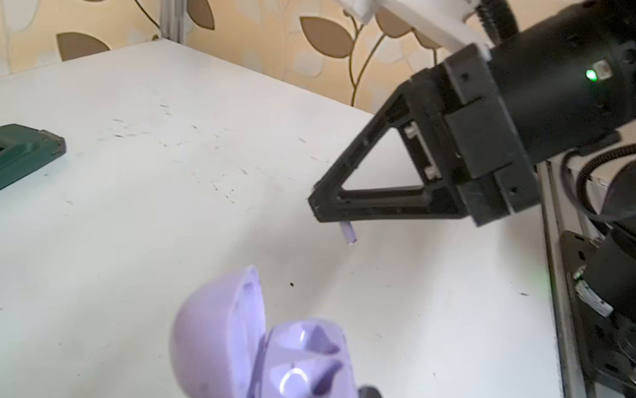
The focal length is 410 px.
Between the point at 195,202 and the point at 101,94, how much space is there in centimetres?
26.4

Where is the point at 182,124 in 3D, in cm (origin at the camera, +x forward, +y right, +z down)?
(51.9, -17.7, -9.1)

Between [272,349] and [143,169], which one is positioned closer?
[272,349]

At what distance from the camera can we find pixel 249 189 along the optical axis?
433 millimetres

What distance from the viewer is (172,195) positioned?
0.400m

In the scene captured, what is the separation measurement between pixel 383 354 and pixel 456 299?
10.0 centimetres

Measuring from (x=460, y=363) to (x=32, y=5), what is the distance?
684 millimetres

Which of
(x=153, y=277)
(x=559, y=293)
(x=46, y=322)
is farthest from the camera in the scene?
(x=559, y=293)

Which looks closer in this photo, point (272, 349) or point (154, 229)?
point (272, 349)

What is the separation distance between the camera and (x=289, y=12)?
72.6cm

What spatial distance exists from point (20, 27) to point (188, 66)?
237mm

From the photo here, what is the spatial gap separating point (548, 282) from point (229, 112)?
0.433m

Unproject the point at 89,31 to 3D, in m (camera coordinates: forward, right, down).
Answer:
(0.655, -0.383, -0.261)

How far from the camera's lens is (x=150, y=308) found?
0.966ft

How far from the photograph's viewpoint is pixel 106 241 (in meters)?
0.336

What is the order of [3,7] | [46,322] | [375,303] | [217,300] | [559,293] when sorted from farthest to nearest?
1. [3,7]
2. [559,293]
3. [375,303]
4. [46,322]
5. [217,300]

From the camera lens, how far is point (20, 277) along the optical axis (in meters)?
0.293

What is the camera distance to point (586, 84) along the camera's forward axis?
16.4 cm

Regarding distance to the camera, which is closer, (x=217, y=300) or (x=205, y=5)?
(x=217, y=300)

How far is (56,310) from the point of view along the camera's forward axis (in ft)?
0.912

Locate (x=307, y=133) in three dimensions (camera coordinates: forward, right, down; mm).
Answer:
(568, -16, -87)

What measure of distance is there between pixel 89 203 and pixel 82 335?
140mm

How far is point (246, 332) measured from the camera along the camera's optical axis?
0.089 meters
